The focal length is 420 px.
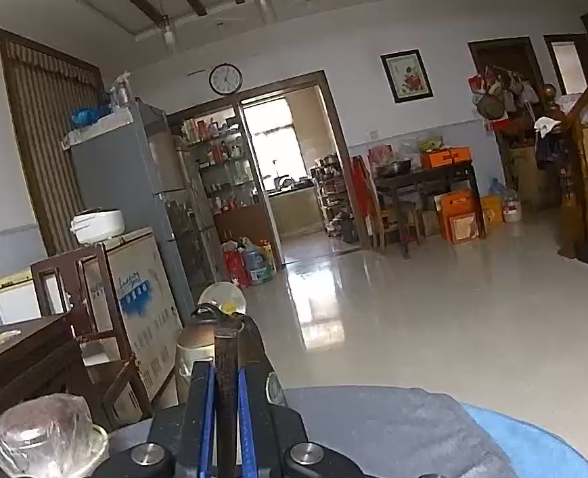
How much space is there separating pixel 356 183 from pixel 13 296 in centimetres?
357.9

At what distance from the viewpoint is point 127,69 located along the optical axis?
4.004 meters

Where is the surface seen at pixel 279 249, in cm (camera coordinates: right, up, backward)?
(-15.6, -11.6, -460.7)

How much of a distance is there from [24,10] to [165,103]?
2267 mm

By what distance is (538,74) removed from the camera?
13.786 ft

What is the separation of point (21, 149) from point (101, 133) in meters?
0.637

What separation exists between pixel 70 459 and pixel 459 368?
168.2cm

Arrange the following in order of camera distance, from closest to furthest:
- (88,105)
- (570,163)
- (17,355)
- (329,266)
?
1. (17,355)
2. (570,163)
3. (88,105)
4. (329,266)

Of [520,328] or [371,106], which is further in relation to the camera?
[371,106]

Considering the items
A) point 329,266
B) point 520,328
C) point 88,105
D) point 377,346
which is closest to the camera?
point 520,328

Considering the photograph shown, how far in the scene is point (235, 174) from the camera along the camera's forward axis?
454.9 centimetres

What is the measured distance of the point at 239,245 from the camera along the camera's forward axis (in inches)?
167.28

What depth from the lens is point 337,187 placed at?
476.2 centimetres

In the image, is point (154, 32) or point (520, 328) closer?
point (520, 328)

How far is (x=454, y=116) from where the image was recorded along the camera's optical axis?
4325 millimetres

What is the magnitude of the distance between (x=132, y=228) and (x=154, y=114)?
95.4 centimetres

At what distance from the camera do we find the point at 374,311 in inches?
103.92

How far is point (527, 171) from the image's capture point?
13.413ft

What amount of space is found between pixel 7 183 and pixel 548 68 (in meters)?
5.673

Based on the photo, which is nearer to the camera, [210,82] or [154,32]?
[154,32]

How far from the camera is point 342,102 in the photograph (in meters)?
4.353

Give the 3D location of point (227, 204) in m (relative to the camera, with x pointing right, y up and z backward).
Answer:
(-0.721, 0.376, -4.521)

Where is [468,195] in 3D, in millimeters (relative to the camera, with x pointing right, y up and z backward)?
(1728, 436, -3835)
